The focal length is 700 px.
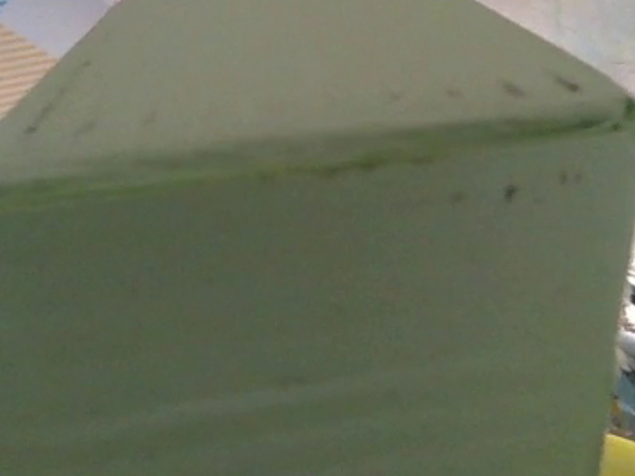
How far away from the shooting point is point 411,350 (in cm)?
4.7

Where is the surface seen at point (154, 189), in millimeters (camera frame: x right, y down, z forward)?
(-9, -3, 40)

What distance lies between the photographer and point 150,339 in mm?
44

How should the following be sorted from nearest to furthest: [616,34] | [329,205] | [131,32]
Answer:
[329,205] < [131,32] < [616,34]

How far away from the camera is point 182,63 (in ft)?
0.19

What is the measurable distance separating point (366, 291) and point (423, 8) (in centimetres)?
3.7

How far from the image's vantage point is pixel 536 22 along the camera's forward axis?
0.20 metres

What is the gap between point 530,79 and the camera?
4.9cm

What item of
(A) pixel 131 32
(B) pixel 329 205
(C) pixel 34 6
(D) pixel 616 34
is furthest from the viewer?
(C) pixel 34 6

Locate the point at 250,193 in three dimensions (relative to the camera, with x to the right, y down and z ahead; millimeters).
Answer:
(-4, -3, 40)

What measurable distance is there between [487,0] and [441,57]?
16.2 centimetres

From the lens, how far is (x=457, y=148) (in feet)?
0.14

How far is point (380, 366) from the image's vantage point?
0.155ft

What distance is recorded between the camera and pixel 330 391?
0.05m

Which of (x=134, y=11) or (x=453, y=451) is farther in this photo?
(x=134, y=11)

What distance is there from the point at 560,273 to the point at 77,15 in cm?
76.7

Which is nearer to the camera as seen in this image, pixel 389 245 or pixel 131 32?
pixel 389 245

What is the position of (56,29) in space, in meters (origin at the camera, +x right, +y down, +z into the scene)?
(-0.275, -0.220, 0.721)

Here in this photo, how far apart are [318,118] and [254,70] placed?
0.041 ft

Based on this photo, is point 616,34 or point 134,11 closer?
point 134,11

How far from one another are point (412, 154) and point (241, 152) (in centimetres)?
1.0

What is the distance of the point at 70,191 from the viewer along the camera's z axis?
4.0 centimetres
